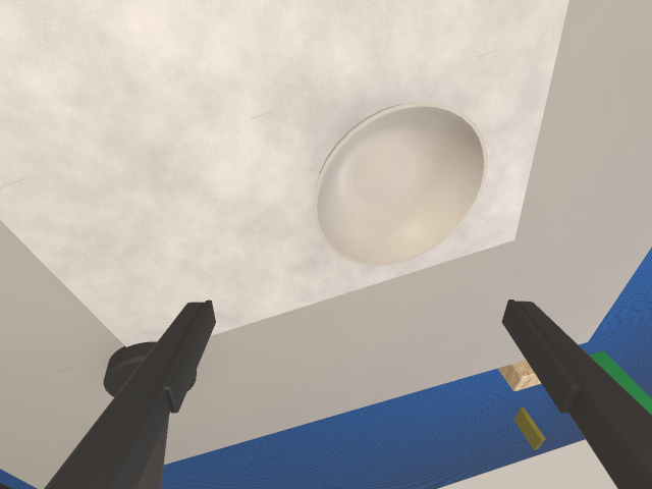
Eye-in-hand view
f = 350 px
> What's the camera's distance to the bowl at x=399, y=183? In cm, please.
31.3
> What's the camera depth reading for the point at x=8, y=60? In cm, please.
20.0
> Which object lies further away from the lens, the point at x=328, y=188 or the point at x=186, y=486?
point at x=186, y=486
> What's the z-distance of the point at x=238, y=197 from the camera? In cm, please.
28.8
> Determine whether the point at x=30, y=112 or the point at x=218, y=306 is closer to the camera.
point at x=30, y=112
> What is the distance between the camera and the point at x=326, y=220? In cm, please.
28.9
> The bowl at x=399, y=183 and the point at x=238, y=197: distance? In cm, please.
14.1
